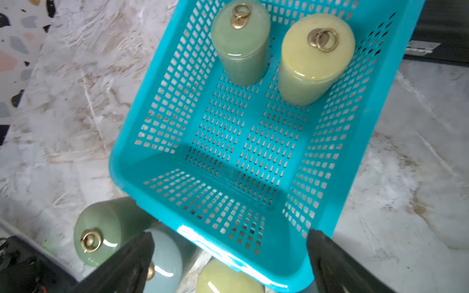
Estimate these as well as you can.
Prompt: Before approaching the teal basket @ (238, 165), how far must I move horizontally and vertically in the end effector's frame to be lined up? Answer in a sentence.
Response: The sideways and vertical offset from the gripper's axis to the teal basket @ (238, 165) is 1.1 centimetres right and 6.6 centimetres down.

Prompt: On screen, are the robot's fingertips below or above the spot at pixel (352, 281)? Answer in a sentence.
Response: In the picture, the robot's fingertips are above the spot at pixel (352, 281).

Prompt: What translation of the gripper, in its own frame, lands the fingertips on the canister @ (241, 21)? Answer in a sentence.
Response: To bring the fingertips to the canister @ (241, 21), the gripper must move 1.2 centimetres right, 12.5 centimetres up and 18.4 centimetres forward.

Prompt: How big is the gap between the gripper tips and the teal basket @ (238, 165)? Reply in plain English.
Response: Straight-line range from the fingertips to the teal basket @ (238, 165): 18.6 centimetres.

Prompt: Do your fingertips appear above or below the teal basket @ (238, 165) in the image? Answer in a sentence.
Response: The fingertips appear below the teal basket @ (238, 165) in the image.

